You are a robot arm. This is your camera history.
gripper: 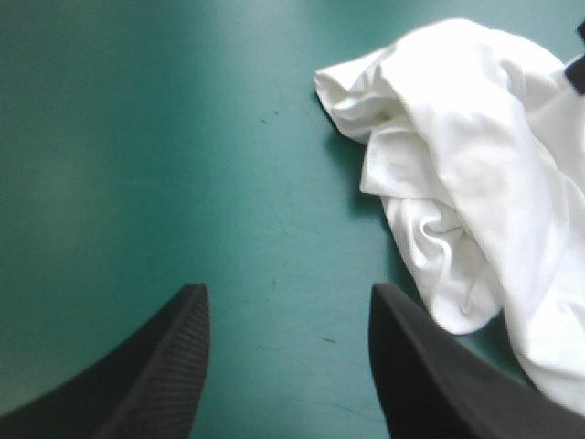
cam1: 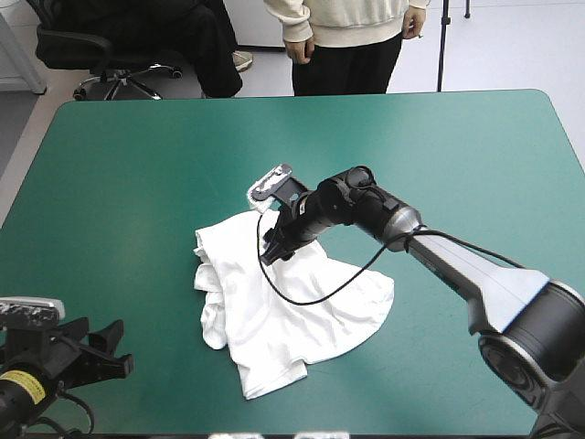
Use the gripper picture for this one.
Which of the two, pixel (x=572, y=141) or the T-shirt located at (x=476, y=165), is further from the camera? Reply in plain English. Of the pair pixel (x=572, y=141) and the T-shirt located at (x=476, y=165), the one farther out is pixel (x=572, y=141).
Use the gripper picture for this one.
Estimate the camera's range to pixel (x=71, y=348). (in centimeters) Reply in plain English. The distance between the lens and pixel (x=71, y=348) is 26.1 cm.
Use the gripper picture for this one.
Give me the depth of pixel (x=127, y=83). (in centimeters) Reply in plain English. Pixel (x=127, y=83) lies at roughly 36.2 cm from the camera.
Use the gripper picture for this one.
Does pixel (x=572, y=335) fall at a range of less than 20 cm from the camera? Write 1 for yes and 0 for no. 0
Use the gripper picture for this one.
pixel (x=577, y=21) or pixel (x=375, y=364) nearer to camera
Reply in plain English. Of pixel (x=577, y=21) and pixel (x=375, y=364), the camera is closer to pixel (x=375, y=364).
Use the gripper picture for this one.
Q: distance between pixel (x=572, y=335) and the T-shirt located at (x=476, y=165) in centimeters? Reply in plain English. The Euclidean distance from pixel (x=572, y=335) to the T-shirt located at (x=476, y=165) measures 12.0 cm.
